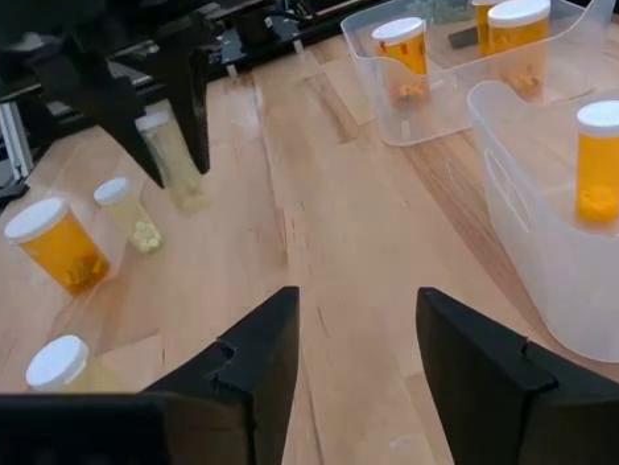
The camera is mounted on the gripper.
| the small pale bottle at pixel (x=119, y=202) left-right relation to gripper | Left |
| sideways move to the white cap at pixel (x=33, y=221) | 0.222 m to the left |
| end effector approach offset of the small pale bottle at pixel (x=119, y=202) | 0.214 m |
